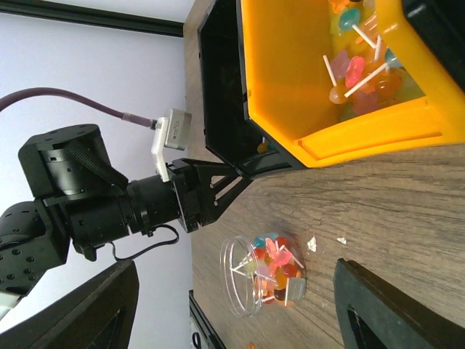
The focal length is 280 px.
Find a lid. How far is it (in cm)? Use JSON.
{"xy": [237, 258], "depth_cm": 31.7}
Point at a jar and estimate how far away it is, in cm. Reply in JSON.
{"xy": [264, 267], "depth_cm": 30.4}
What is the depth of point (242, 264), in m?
0.312
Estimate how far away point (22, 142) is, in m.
0.642
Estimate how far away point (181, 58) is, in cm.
77.8
